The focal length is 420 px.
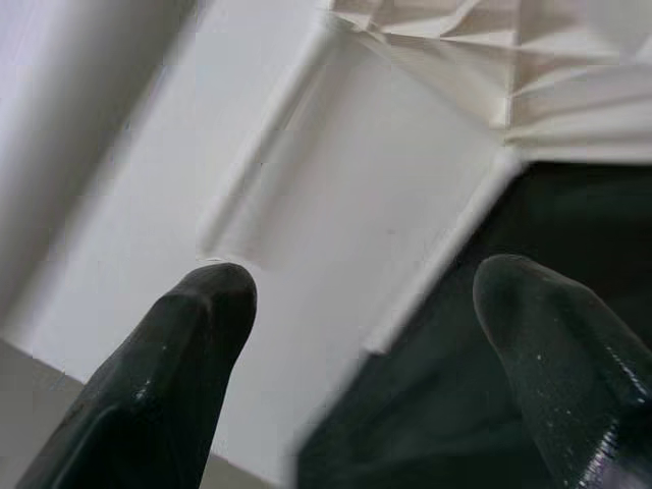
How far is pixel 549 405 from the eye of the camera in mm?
72

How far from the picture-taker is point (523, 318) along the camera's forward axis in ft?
0.264

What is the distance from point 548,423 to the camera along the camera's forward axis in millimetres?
73

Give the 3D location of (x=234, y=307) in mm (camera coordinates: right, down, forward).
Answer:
(-21, 13, 88)

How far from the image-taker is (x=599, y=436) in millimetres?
61

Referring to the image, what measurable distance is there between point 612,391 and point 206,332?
0.063 m

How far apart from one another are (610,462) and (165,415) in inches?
2.55

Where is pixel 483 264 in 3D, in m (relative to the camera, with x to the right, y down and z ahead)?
(0.037, 0.005, 0.100)

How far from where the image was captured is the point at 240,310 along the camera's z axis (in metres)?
0.092

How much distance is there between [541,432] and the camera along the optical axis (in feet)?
0.247

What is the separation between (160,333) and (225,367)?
0.022 m

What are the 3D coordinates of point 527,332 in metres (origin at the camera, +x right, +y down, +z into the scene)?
(0.038, 0.017, 0.079)

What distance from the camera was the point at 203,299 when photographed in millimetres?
76

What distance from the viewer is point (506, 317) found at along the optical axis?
8.7 centimetres

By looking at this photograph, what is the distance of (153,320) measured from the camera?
0.069 m
